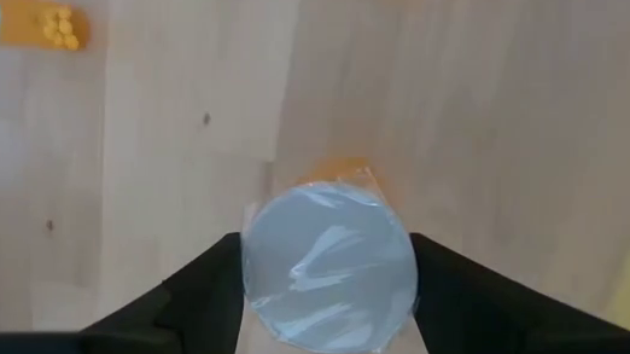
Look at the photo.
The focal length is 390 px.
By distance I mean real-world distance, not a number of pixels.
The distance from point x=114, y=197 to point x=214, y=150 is 6 centimetres.
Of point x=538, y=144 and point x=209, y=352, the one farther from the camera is point x=538, y=144.
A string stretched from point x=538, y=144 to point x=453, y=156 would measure 4 centimetres.
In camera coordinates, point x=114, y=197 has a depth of 21 centimetres.
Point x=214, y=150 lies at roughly 20 centimetres from the camera.
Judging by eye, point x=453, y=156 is 19 centimetres from the camera.
